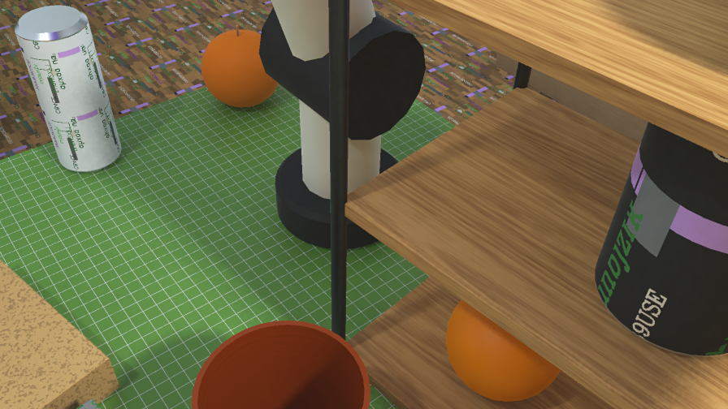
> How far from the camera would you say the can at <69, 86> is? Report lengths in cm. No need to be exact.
54 centimetres
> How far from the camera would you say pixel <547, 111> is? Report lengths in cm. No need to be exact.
44 centimetres
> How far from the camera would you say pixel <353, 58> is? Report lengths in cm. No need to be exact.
43 centimetres
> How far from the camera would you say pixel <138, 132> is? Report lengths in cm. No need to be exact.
65 centimetres
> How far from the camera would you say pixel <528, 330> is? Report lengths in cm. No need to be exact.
31 centimetres
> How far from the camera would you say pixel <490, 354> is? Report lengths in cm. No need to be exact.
40 centimetres
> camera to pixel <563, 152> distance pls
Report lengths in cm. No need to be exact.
41 centimetres
